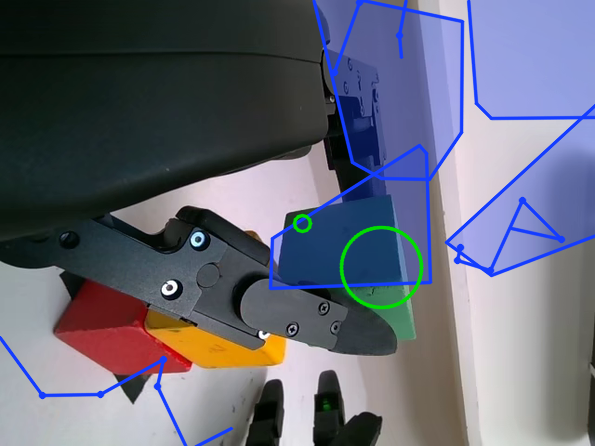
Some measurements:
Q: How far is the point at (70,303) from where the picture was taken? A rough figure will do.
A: 166 millimeters.
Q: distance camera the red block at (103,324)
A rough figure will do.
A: 151 millimeters.
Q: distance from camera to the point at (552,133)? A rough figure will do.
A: 500 millimeters.
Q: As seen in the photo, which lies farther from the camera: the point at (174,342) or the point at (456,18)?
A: The point at (456,18).
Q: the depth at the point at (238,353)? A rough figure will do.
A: 158 millimeters.
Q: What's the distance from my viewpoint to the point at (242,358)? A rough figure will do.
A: 161 millimeters.
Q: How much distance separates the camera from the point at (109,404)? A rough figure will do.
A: 176 millimeters.
